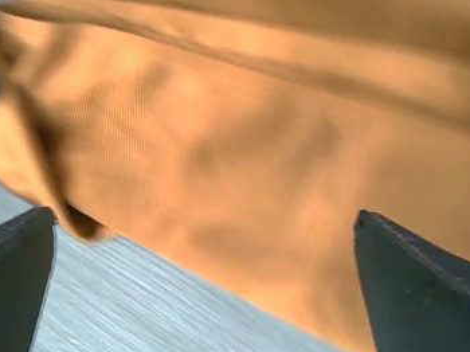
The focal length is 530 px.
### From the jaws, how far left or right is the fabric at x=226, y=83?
0.3 in to the right

